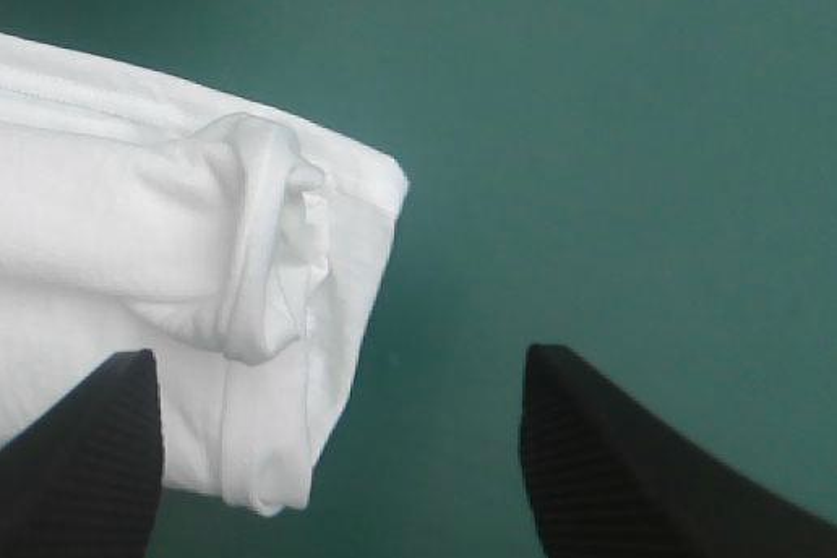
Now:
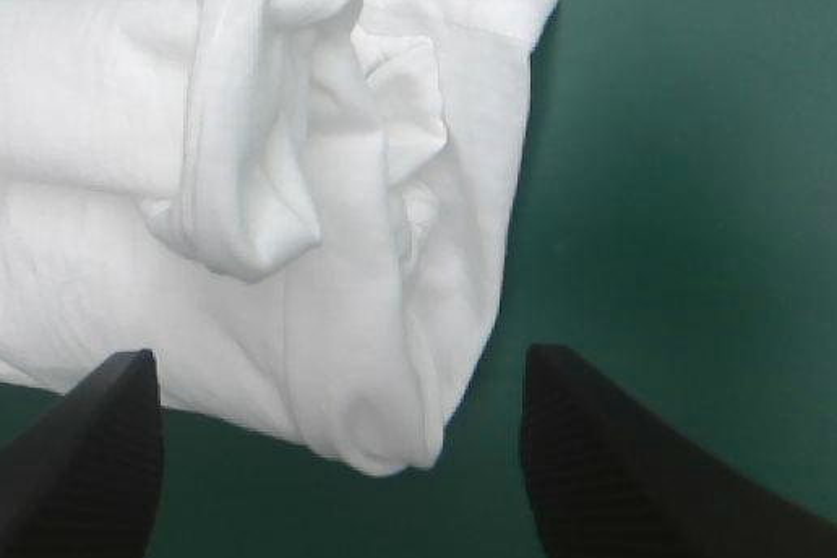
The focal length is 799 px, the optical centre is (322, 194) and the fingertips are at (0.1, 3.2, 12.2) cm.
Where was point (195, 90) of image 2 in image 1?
[242, 234]
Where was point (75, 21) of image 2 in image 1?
[81, 160]
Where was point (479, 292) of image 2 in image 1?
[336, 383]
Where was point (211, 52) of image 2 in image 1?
[254, 210]
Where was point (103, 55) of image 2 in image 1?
[113, 190]
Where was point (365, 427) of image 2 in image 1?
[268, 478]
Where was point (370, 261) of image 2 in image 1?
[291, 356]
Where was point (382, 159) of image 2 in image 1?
[305, 285]
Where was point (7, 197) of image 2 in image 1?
out of view
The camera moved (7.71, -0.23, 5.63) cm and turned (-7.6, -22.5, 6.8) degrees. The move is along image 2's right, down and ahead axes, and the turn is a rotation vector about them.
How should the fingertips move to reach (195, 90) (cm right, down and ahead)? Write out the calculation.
In image 1: (242, 234)
Lens distortion: small
Corrected for the turn = (242, 234) rotated by (7.6, 22.5, -6.8) degrees = (562, 116)
Parallax in x = 562 − 195 = 367 px
Pixels from centre = 562 − 322 = 240 px
Depth = (focal length × move right − pixels from centre × move ahead) ÷ parallax = (799 × 7.71 − 240 × 5.63) ÷ 367 = (6160.29 − 1351.2) ÷ 367 = 4809.09 ÷ 367 = 13.1 cm
Right of the camera = (x − centre x) × depth ÷ focal length = (195 − 322) × 13.1 ÷ 799 = -2.1 cm
Down from the camera = (y − centre y) × depth ÷ focal length = (90 − 194) × 13.1 ÷ 799 = -1.7 cm
Offset = (right, down, depth) − fingertips = (-2.1, -1.7, 13.1) − (0.1, 3.2, 12.2) = (-2.2, -4.9, 0.9) cm
Between the fingers? no
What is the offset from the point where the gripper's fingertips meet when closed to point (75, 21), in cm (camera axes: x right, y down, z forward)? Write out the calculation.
In image 1: (81, 160)
Lens distortion: small
Corrected for the turn = (81, 160) rotated by (7.6, 22.5, -6.8) degrees = (392, 65)
Parallax in x = 392 − 75 = 317 px
Pixels from centre = 392 − 322 = 70 px
Depth = (focal length × move right − pixels from centre × move ahead) ÷ parallax = (799 × 7.71 − 70 × 5.63) ÷ 317 = (6160.29 − 394.1) ÷ 317 = 5766.19 ÷ 317 = 18.2 cm
Right of the camera = (x − centre x) × depth ÷ focal length = (75 − 322) × 18.2 ÷ 799 = -5.6 cm
Down from the camera = (y − centre y) × depth ÷ focal length = (21 − 194) × 18.2 ÷ 799 = -3.9 cm
Offset = (right, down, depth) − fingertips = (-5.6, -3.9, 18.2) − (0.1, 3.2, 12.2) = (-5.7, -7.1, 6.0) cm
Between the fingers? no
